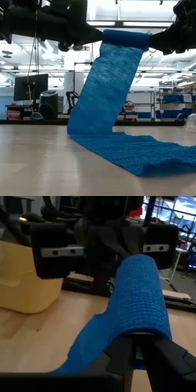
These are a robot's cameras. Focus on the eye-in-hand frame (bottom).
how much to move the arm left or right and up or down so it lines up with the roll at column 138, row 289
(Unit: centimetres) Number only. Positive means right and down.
0.1, -2.3
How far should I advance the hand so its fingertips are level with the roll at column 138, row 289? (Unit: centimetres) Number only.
1.3
